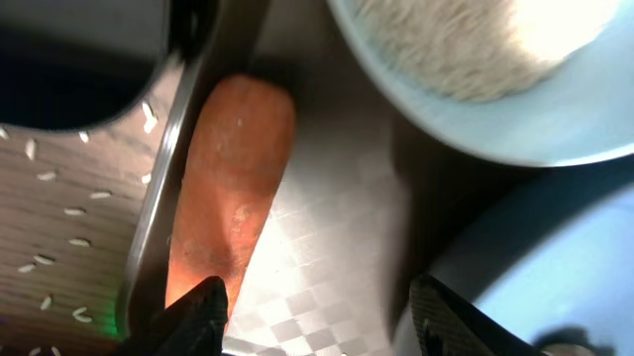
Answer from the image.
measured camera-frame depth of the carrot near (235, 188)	9.2 centimetres.
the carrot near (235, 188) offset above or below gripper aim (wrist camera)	Up: 2.9 centimetres.
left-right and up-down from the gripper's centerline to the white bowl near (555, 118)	Right: 6.8 centimetres, up: 4.8 centimetres.
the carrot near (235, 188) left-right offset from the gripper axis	Left: 2.3 centimetres.
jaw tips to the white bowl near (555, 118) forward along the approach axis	1.8 centimetres.
